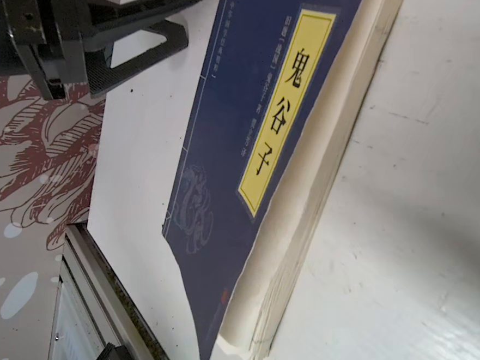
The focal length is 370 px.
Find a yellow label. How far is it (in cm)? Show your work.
Position in the image: (311, 31)
Edge pixels: (246, 204), (319, 12)
Apparent span = √((319 - 246)² + (204 - 12)²) = 205 px
Physical span ≈ 9.4 cm
Depth = focal length × physical span / apparent span = 370 × 9.4 / 205 = 17.0 cm
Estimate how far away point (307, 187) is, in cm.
16.9
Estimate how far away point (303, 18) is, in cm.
17.3
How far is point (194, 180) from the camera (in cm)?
24.9
